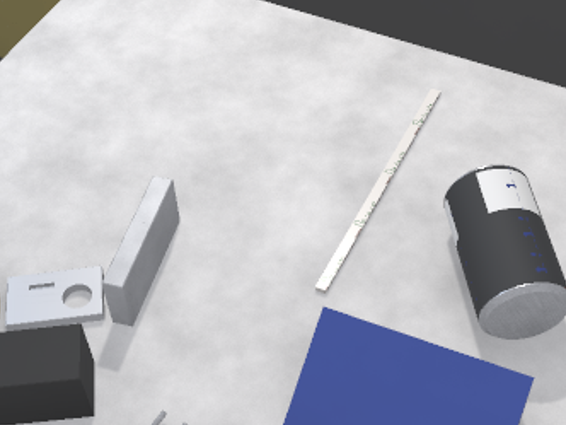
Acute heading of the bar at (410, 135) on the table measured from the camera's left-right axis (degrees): 64
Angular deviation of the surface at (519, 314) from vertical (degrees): 0
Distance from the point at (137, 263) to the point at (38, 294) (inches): 3.7
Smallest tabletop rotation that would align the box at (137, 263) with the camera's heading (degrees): 18
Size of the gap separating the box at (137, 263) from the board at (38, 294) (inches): 0.3
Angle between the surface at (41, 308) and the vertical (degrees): 90
